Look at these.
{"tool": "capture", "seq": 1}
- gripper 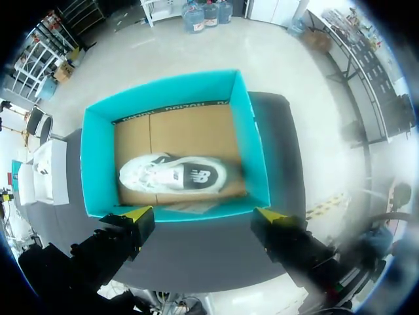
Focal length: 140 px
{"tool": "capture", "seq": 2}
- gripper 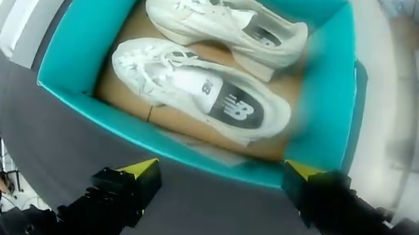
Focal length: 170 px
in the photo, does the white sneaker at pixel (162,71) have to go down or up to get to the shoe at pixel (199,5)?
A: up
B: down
A
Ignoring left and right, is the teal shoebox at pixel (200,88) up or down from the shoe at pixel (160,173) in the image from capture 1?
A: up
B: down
A
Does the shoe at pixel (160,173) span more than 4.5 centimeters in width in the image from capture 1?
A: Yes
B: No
A
